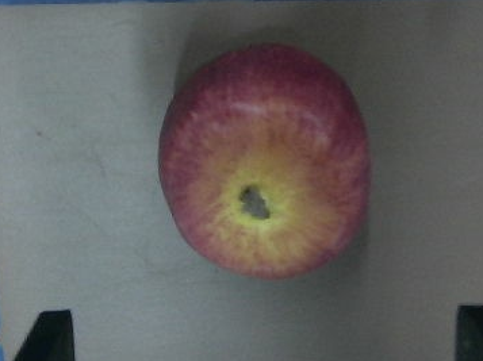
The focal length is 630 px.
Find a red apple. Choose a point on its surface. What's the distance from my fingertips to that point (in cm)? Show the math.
Where the fingertips would meet: pixel (260, 322), depth ≈ 16.0 cm
Red apple: pixel (265, 160), depth ≈ 19.5 cm
Ahead = object depth - fingertip depth = 19.5 - 16.0 = 3.5 cm
Right of the fingertips ≈ 0.4 cm
Down from the fingertips ≈ -3.8 cm
Straight-line distance = sqrt(ahead^2 + right^2 + down^2) = sqrt(3.5^2 + 0.4^2 + (-3.8)^2) = 5.2 cm
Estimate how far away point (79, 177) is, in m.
0.261
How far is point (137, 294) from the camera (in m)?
0.277
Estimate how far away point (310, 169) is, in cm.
19.3
